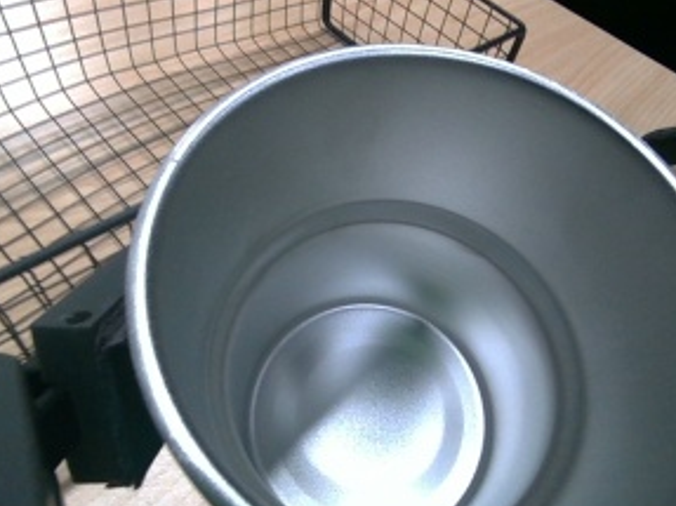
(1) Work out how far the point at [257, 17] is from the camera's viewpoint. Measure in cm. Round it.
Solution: 36
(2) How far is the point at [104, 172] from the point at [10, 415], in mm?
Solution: 227
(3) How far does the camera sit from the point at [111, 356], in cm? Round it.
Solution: 7
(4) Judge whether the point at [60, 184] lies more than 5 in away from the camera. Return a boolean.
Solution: True
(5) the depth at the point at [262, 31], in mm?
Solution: 351
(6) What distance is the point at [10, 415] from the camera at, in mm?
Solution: 60
